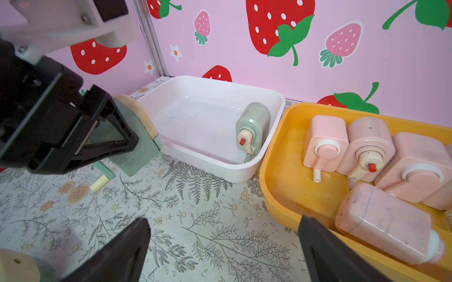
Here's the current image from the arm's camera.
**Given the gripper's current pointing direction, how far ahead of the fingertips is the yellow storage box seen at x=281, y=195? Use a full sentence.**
Projected onto the approach axis, the distance from the fingertips to the yellow storage box seen at x=281, y=195 comes to 14.5 cm.

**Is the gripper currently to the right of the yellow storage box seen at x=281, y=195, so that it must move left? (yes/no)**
No.

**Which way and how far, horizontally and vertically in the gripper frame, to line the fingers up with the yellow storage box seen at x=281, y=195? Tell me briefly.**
Move 10.0 cm to the right and 12.0 cm down.

